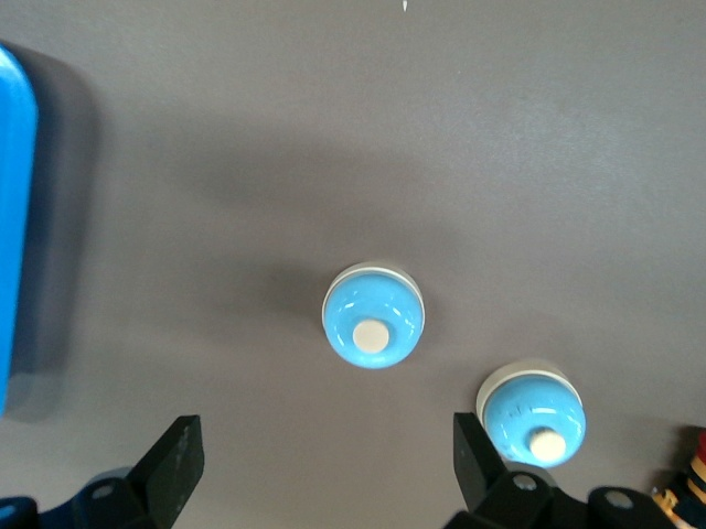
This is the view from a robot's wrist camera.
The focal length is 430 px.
Q1. Compare the depth of the surface at (24, 501) and the blue bell at (373, 316). Which is farther?
A1. blue bell at (373, 316)

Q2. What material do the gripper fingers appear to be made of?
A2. The gripper fingers appear to be made of black plastic, with metal fasteners.

Q3. how far apart the surface at (670, 468) and the blue bell at (373, 316)
Answer in cm. Just the number.
A3. 23.2

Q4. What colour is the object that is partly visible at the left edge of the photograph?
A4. The object at the left edge is bright blue.

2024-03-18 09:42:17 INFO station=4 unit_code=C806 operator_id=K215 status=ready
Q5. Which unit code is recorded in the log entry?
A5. The unit code is C806.

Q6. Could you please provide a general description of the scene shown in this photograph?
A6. The photograph looks down on a plain grey surface on which two rounded objects with pale rims and knobs are resting. Two dark gripper fingers extend into the view from the lower edge. Parts of other objects are visible at the left edge and in the lower right corner.

